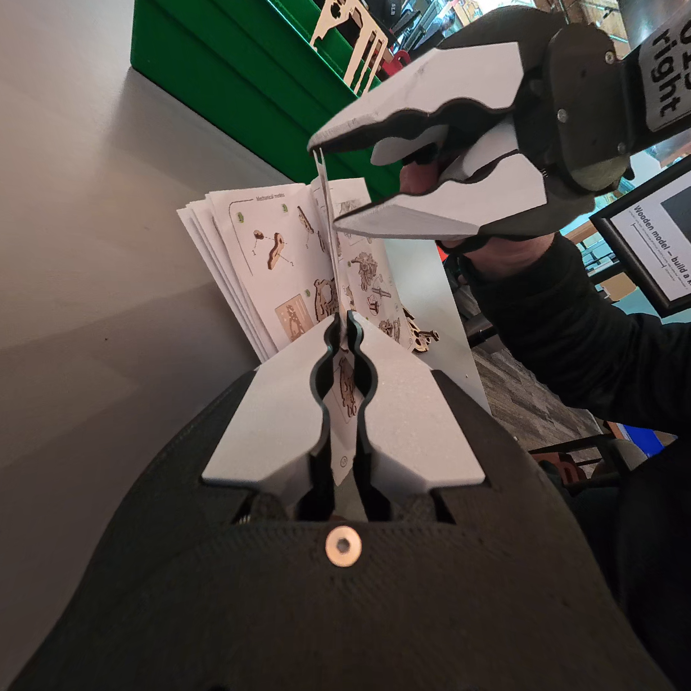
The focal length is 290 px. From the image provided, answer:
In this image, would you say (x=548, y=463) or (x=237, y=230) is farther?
(x=548, y=463)

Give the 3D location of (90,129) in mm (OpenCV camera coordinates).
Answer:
(-158, -134, 180)

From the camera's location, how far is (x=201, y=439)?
72 millimetres

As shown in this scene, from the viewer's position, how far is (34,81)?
0.17 metres

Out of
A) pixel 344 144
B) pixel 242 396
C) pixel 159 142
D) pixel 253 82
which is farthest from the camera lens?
pixel 253 82

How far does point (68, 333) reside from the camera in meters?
0.12

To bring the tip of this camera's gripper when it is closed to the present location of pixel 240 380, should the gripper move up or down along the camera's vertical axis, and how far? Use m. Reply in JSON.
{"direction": "down", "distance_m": 0.026}

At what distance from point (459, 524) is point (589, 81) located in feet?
0.65

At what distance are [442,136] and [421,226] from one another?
68 mm

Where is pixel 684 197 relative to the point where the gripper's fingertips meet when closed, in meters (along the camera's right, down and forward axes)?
(0.612, -0.252, 0.371)

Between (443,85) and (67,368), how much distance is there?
0.19 metres

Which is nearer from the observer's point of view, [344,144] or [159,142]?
[344,144]

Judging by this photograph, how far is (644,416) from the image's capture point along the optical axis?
29.3 cm

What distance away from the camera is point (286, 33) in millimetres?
217

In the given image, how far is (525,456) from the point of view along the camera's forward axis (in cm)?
6.9

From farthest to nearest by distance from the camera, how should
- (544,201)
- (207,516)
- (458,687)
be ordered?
1. (544,201)
2. (207,516)
3. (458,687)

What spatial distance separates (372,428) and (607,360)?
31.9 cm

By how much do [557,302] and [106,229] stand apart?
325 mm

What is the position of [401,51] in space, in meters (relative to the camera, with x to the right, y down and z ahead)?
(0.353, -1.854, 1.829)

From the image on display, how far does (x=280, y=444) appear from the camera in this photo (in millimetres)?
71

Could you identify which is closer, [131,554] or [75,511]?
[131,554]

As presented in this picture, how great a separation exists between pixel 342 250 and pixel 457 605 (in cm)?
15.2

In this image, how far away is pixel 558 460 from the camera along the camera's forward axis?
176.5cm

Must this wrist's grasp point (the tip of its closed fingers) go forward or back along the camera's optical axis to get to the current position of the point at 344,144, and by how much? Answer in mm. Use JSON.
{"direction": "back", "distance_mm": 35}

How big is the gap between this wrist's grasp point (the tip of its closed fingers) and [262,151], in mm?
243

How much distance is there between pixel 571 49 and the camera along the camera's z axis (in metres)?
0.13

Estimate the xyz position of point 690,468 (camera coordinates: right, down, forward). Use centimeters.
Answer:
(32.2, 11.5, 27.1)
